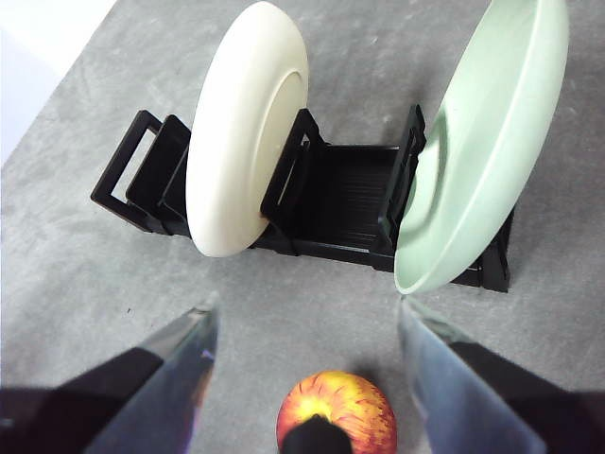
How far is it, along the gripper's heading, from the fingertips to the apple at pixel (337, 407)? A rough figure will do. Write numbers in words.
eight centimetres
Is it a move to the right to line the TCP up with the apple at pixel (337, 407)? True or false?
true
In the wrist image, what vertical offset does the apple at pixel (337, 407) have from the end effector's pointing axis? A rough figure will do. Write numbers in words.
twelve centimetres down
